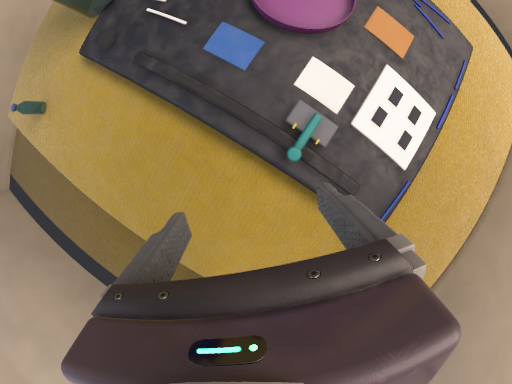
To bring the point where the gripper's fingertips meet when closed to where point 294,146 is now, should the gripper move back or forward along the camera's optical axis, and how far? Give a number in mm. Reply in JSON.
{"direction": "forward", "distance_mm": 245}

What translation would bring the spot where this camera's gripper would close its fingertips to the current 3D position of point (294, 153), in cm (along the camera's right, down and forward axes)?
(7.7, -8.9, 24.0)

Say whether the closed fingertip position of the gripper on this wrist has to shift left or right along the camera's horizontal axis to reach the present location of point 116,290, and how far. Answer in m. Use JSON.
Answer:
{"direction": "left", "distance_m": 0.051}

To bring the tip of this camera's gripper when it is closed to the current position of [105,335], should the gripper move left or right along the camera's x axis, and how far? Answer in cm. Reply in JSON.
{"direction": "left", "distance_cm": 4.2}

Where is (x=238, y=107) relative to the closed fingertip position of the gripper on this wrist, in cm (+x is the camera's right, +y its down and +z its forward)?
(-3.1, -18.4, 24.4)

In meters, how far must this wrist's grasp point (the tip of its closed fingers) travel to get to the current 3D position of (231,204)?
0.366

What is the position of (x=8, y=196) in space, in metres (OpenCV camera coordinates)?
(-2.555, 0.046, 1.332)

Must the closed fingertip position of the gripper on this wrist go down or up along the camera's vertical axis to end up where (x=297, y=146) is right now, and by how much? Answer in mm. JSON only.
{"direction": "up", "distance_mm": 104}

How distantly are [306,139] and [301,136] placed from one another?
1.1 cm

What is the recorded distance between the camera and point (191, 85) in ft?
1.379

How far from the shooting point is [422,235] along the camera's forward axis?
21.61 inches

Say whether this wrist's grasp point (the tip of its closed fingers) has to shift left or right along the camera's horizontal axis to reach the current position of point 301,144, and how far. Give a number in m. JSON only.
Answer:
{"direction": "right", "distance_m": 0.092}

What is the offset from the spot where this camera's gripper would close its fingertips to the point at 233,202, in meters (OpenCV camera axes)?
(-0.050, 0.009, 0.360)

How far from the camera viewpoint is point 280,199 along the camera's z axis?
1.766 feet

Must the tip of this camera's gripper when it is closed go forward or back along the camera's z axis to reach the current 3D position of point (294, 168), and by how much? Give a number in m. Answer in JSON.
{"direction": "forward", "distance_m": 0.288}

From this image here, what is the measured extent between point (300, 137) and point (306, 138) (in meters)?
0.012

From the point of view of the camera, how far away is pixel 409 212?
53.3 centimetres

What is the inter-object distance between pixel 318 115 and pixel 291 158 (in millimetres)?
101

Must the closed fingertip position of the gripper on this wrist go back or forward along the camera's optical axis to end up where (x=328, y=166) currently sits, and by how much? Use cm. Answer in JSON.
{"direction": "forward", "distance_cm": 27.2}

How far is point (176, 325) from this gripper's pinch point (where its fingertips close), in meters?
0.135
